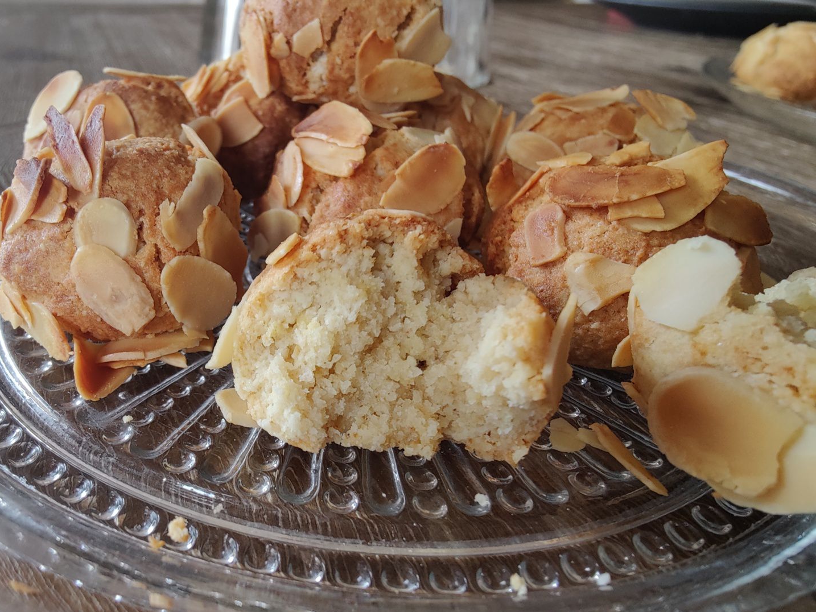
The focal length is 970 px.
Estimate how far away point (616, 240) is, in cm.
12.9
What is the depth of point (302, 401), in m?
0.121
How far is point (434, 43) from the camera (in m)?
0.154
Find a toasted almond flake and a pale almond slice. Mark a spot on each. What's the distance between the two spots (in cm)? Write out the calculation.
Toasted almond flake: at (609, 184), depth ≈ 13.1 cm
Pale almond slice: at (721, 429), depth ≈ 11.2 cm
Gap in the image plane ≈ 3.3 cm
Depth gap = 13.1 - 11.2 = 1.9 cm
Distance = √(gap in the image plane² + depth gap²) = √(3.3² + 1.9²) = 3.8 cm
